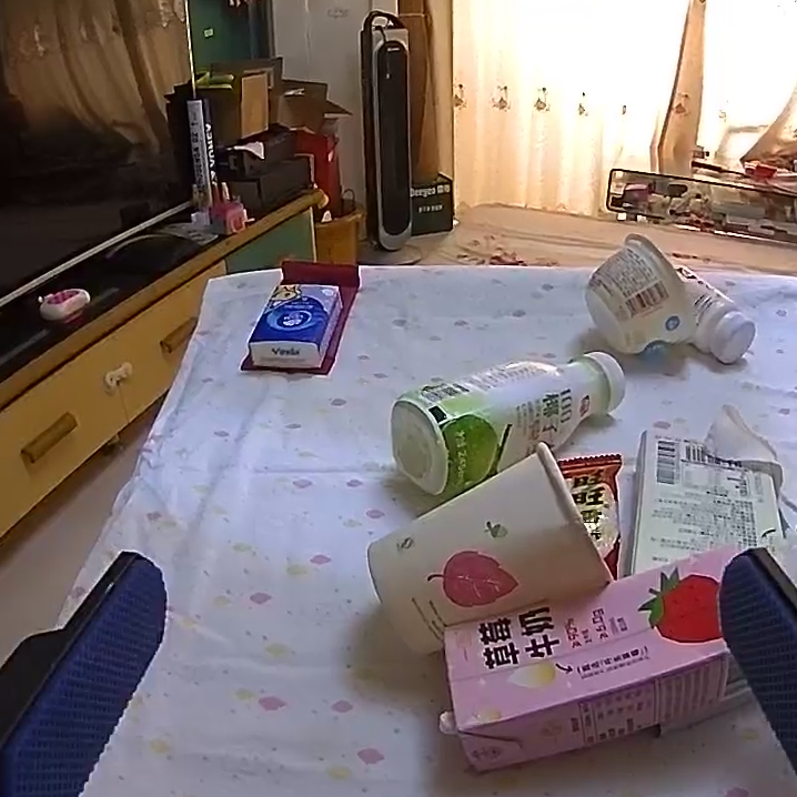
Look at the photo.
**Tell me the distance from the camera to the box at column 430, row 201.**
Approx. 274.2 centimeters.

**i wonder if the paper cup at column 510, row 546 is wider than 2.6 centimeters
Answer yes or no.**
Yes.

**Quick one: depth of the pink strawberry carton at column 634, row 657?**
Approx. 21.7 centimeters.

